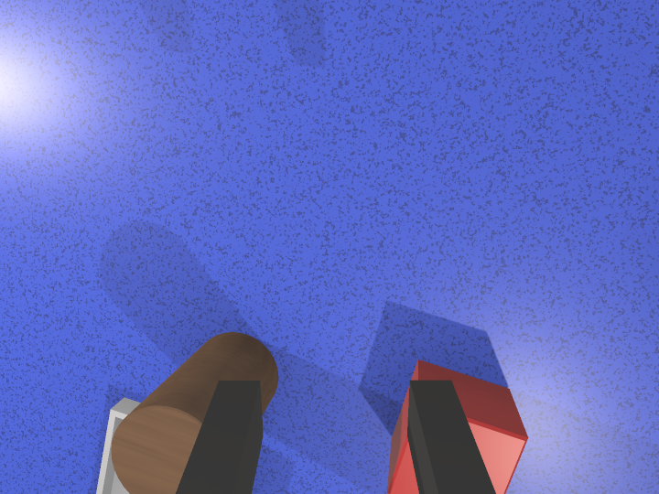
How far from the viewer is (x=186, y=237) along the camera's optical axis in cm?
29.0

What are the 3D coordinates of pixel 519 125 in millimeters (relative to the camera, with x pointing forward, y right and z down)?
(250, 93, -59)

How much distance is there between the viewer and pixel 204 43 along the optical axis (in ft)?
0.88

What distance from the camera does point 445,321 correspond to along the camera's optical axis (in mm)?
275

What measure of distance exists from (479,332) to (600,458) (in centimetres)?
9.5

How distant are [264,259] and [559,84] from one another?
0.17 meters

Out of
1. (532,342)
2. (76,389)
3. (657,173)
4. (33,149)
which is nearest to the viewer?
(657,173)

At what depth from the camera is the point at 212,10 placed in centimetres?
26.4

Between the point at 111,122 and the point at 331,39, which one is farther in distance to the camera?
the point at 111,122

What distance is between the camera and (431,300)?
274mm

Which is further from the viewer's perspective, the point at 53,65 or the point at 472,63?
the point at 53,65

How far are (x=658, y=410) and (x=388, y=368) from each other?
0.460 ft

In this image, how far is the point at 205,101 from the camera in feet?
0.90

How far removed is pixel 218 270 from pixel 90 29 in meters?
0.15

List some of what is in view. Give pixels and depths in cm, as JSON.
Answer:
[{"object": "block", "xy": [484, 421], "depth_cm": 23.2}, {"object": "cylinder", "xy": [182, 410], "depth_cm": 21.1}]

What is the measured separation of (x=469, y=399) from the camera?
0.820 ft

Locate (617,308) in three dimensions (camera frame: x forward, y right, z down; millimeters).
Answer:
(259, 146, 31)

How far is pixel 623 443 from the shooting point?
0.891 ft
